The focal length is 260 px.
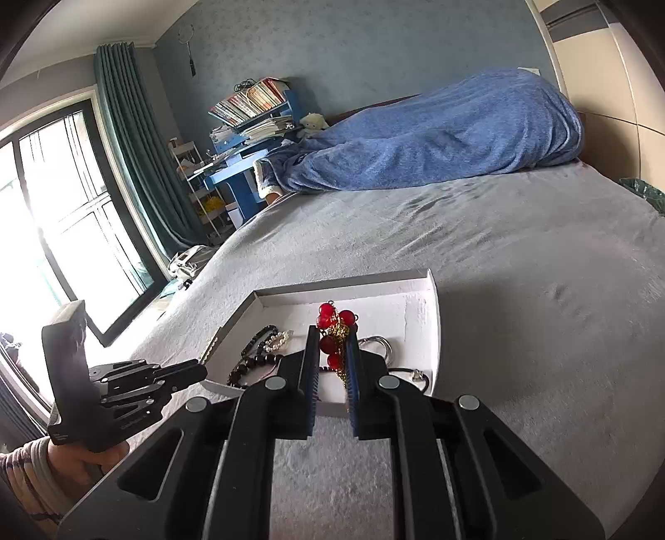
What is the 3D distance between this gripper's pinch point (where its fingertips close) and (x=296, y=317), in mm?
263

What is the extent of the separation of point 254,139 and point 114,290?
164.0cm

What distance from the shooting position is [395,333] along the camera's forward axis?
28.7cm

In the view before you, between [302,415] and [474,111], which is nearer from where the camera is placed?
[302,415]

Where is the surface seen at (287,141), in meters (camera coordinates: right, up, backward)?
(-0.239, 0.752, -1.325)

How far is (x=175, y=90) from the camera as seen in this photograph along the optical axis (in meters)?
1.645

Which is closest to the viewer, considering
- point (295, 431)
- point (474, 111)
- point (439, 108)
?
point (295, 431)

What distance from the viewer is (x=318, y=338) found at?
11.1cm

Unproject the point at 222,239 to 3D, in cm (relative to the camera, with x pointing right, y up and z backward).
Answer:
(-94.8, 28.8, -211.6)

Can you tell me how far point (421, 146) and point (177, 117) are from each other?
2323mm

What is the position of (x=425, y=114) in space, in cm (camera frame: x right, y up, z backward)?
(40.4, 66.3, -86.5)

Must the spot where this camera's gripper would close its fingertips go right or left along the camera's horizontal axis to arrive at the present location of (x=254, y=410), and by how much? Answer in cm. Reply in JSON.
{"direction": "left", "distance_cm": 2.3}

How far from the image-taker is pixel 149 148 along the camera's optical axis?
1530 millimetres

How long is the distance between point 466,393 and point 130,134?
2381mm

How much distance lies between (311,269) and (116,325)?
6.505 ft

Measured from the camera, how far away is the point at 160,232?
1.702m

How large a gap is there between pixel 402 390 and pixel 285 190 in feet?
3.661

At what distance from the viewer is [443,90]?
2.948 ft

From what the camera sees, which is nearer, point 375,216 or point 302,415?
point 302,415

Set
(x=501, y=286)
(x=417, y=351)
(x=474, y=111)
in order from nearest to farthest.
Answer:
1. (x=417, y=351)
2. (x=501, y=286)
3. (x=474, y=111)

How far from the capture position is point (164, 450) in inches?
1.80

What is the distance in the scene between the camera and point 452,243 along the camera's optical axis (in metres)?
0.422

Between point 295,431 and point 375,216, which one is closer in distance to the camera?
point 295,431

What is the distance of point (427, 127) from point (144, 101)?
2.228m

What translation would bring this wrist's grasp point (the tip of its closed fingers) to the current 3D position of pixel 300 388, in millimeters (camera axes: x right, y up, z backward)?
(-11, -3, 48)

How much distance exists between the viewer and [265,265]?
605 millimetres

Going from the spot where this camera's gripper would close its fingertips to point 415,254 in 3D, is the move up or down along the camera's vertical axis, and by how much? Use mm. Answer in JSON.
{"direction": "up", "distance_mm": 67}
